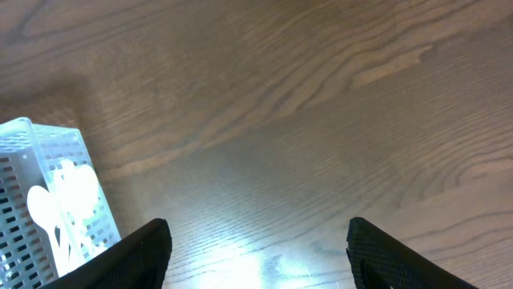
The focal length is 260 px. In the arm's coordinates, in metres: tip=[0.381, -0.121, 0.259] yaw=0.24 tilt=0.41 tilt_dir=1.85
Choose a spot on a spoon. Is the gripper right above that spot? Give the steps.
Spoon: pixel (43, 209)
Spot straight below the gripper: (258, 165)
Gap right in the image ~ -0.300 m
Gap up in the image ~ -0.066 m
Image right, in the arm's axes = (cos(yaw), sin(yaw)) = (cos(0.24), sin(0.24)) = (0.971, 0.238)
Image up, in the arm's axes = (-sin(yaw), cos(yaw)) = (-0.238, 0.971)
Move = gap right * image right + gap up * image up = -0.300 * (0.971, 0.238) + (-0.066) * (-0.238, 0.971) = (-0.276, -0.135) m
Goal = tip + move = (0.381, -0.121) + (-0.276, -0.135) = (0.105, -0.256) m
Length of the move = sqrt((-0.276)**2 + (-0.135)**2) = 0.307 m
Lined up (within 0.02 m)? 0.307 >= 0.02, so no
